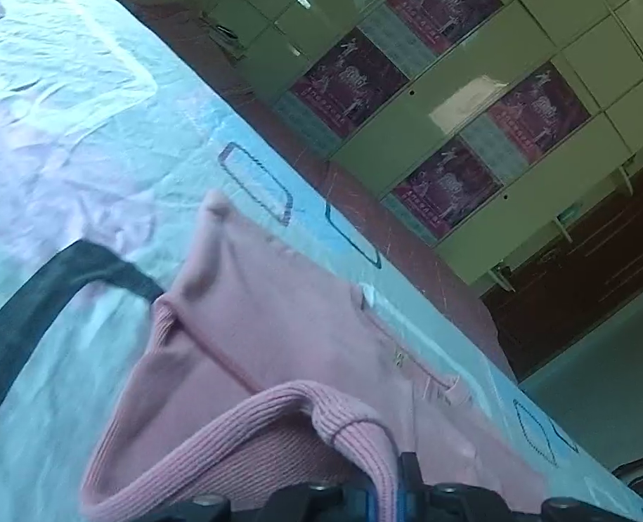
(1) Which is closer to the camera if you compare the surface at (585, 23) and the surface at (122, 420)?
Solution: surface at (122, 420)
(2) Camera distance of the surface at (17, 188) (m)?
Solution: 0.252
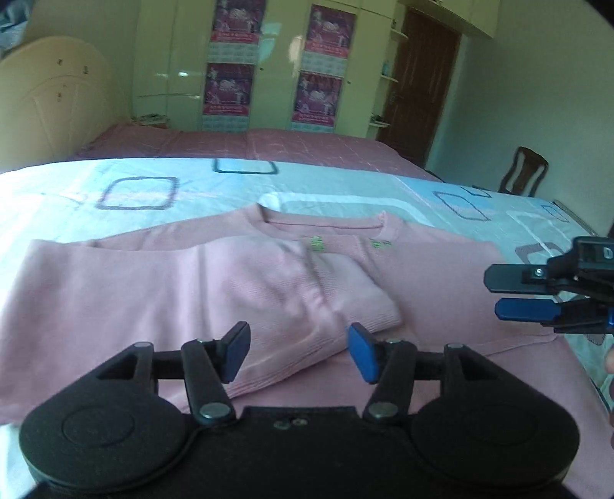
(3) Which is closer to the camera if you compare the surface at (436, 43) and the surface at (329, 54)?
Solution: surface at (329, 54)
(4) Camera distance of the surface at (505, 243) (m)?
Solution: 0.410
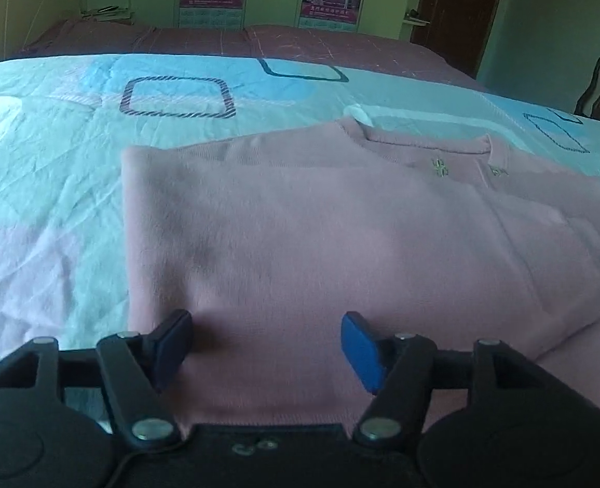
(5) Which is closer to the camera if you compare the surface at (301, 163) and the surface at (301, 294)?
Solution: surface at (301, 294)
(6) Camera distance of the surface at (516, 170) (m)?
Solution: 0.352
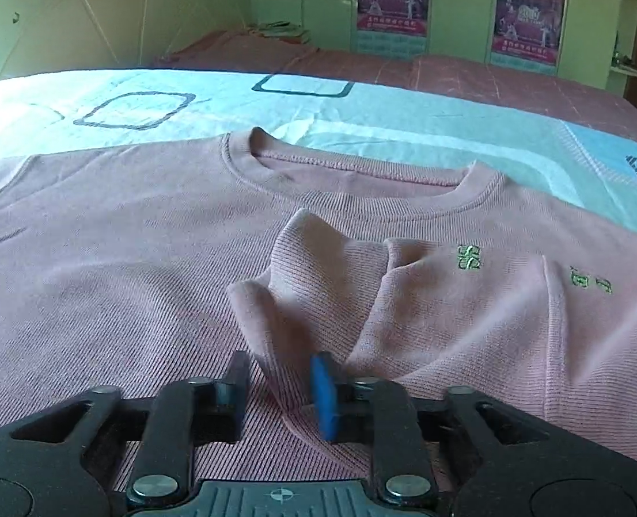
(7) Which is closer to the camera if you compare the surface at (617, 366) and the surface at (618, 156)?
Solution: surface at (617, 366)
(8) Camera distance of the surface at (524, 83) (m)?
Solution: 1.405
